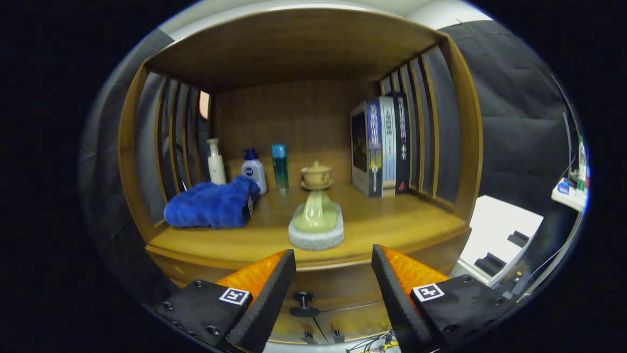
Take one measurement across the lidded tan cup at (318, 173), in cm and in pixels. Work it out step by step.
Actual size ≈ 7.3 cm
Edges: (302, 174), (330, 173)
Size in pixels = √((330 - 302)² + (174 - 173)²) = 28 px
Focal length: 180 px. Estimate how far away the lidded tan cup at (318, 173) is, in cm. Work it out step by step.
Distance = focal length · actual size / size in pixels = 180 · 7.3 / 28 = 46.9 cm
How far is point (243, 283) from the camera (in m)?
0.08
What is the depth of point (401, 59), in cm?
30.0
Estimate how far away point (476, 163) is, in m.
0.19
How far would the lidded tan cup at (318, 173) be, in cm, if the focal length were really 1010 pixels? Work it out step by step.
Distance = focal length · actual size / size in pixels = 1010 · 7.3 / 28 = 263.3 cm
